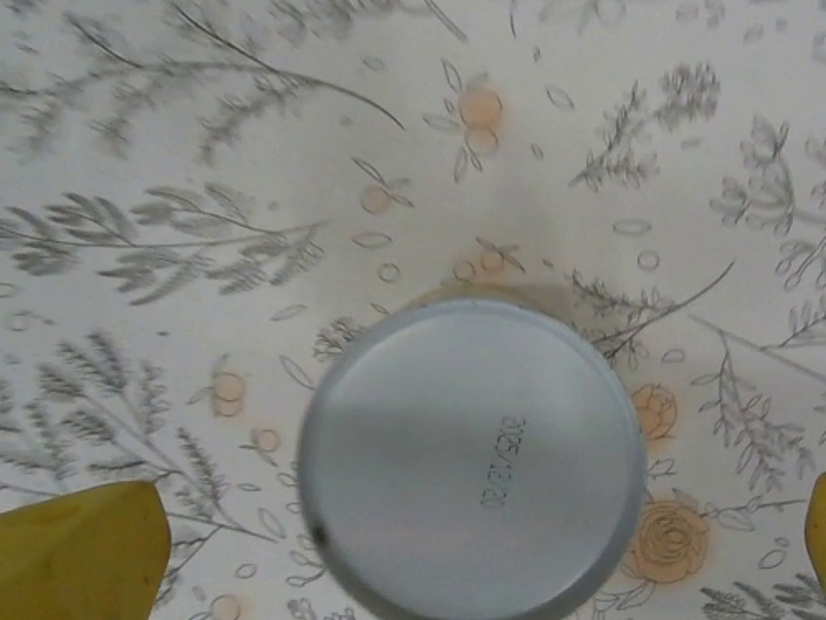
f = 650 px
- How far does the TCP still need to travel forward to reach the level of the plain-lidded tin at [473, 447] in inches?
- 1.5 in
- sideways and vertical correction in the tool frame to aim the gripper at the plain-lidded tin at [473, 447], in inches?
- 0.1 in left, 0.9 in down
